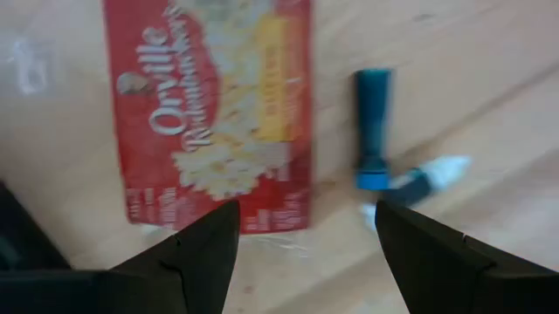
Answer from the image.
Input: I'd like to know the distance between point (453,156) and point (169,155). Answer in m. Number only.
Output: 0.169
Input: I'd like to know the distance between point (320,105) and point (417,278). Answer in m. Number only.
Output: 0.110
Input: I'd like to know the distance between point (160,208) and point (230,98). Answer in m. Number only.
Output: 0.073
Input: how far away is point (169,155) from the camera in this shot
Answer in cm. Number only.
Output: 15.0
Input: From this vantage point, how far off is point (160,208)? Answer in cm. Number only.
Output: 15.9
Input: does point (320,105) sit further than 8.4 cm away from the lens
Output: yep
